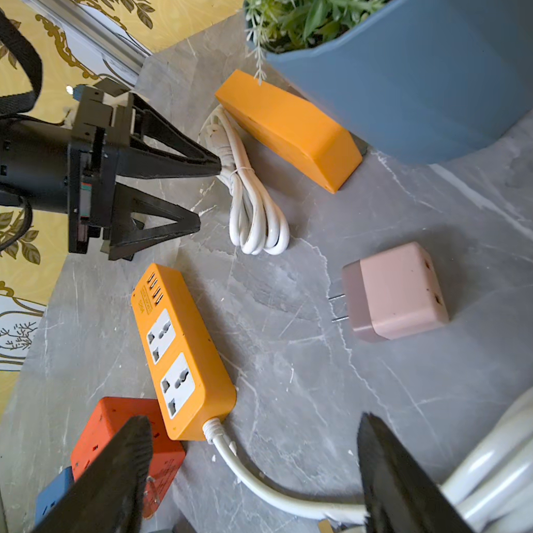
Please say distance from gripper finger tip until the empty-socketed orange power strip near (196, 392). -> 17.0 cm
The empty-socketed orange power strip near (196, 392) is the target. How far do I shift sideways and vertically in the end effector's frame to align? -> 3.6 cm to the left, then 12.0 cm down
